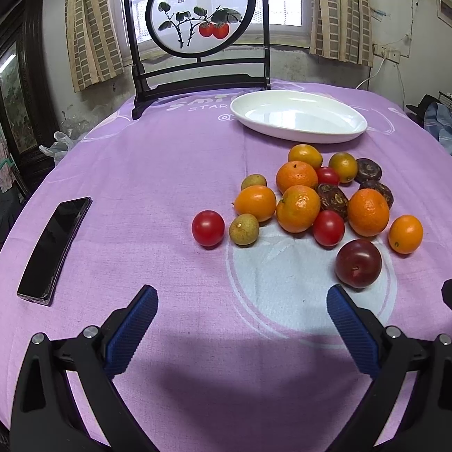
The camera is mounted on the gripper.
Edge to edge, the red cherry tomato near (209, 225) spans 1 inch.
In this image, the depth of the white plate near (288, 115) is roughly 15 inches.
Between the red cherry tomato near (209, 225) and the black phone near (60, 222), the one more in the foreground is the red cherry tomato.
